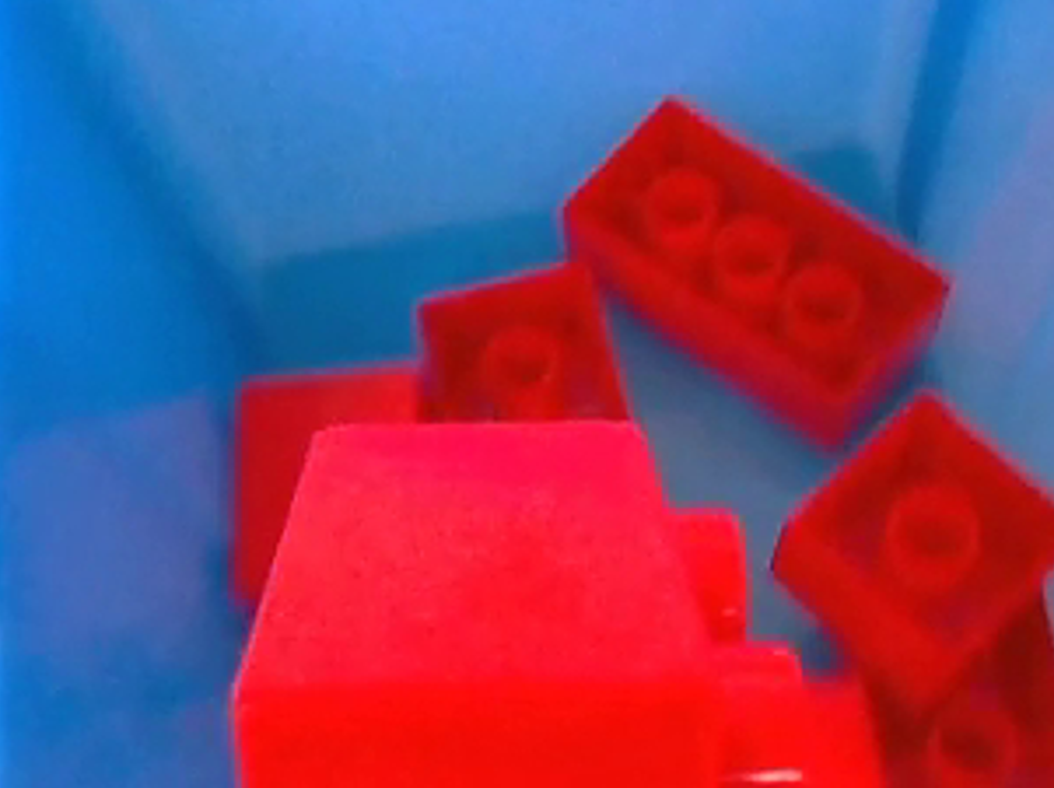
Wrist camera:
**Question:** Holding the camera still, in which sideways direction must the red lego located at (765, 274) be moved to be centred in the image?
**Answer:** left

**Question:** Does the red lego located at (765, 274) have a width smaller than 1.6 centimetres?
**Answer:** No.

